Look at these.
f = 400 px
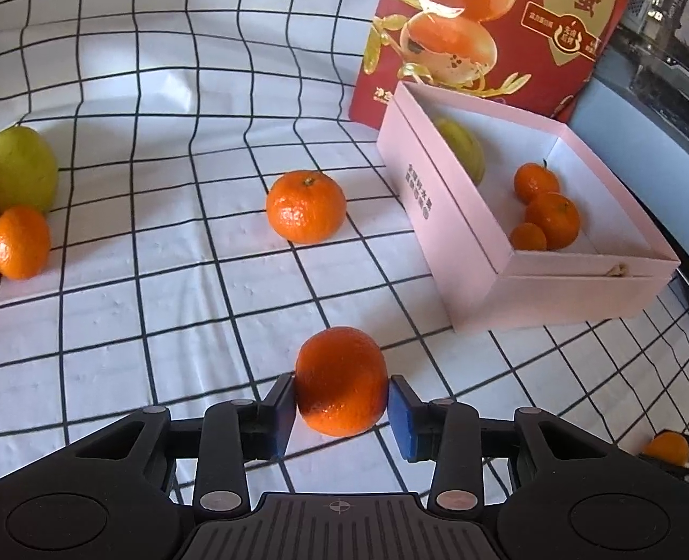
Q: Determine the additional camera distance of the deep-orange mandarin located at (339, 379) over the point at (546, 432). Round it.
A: about 5 cm
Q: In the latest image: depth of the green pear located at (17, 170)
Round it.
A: about 17 cm
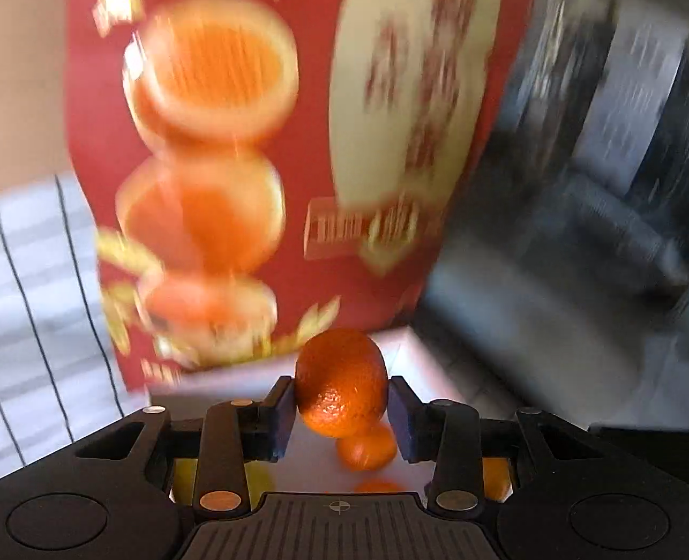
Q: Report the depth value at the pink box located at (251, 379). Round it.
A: about 25 cm
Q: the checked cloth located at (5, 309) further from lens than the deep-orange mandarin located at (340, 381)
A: yep
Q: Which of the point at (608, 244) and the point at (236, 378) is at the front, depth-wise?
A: the point at (236, 378)
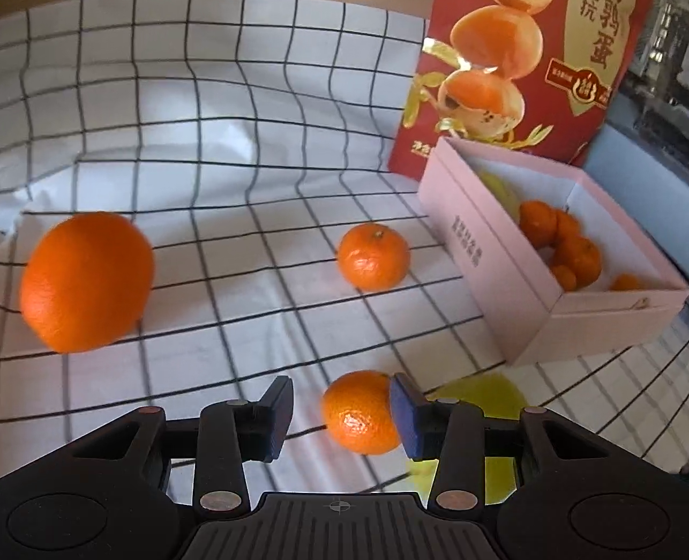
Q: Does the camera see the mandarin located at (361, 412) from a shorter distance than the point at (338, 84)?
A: yep
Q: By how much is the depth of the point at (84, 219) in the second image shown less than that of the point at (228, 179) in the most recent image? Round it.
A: 7 cm
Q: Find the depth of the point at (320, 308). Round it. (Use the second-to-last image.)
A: about 25 cm
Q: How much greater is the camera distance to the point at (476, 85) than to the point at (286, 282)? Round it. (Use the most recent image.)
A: about 7 cm
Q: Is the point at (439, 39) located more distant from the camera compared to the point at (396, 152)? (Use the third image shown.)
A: nope
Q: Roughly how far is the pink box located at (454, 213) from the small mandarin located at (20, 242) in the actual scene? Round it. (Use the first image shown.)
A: about 24 cm
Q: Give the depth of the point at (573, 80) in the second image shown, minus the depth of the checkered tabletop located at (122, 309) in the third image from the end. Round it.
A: 11 cm
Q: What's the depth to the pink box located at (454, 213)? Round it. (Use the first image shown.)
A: about 23 cm
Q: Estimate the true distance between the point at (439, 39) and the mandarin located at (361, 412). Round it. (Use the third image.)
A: about 32 cm
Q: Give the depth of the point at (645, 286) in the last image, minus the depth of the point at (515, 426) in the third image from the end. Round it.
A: 22 cm
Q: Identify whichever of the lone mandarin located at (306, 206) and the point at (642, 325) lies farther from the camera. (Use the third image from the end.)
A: the point at (642, 325)
